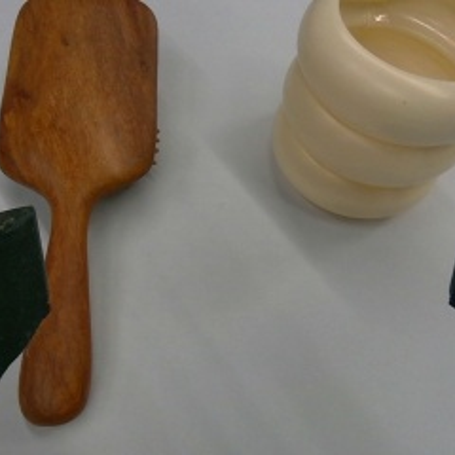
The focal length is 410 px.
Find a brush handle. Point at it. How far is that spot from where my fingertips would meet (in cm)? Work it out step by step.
Where the fingertips would meet: at (251, 251), depth ≈ 11.2 cm
Brush handle: at (55, 361), depth ≈ 17.5 cm
Forward = object depth - fingertip depth = 17.5 - 11.2 = 6.3 cm
Right of the fingertips ≈ -7.8 cm
Down from the fingertips ≈ 5.0 cm
Total distance = sqrt(forward^2 + right^2 + down^2) = sqrt(6.3^2 + (-7.8)^2 + 5.0^2) = 11.2 cm
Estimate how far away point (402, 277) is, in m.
0.232
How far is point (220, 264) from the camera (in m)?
0.226
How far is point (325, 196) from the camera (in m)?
0.232
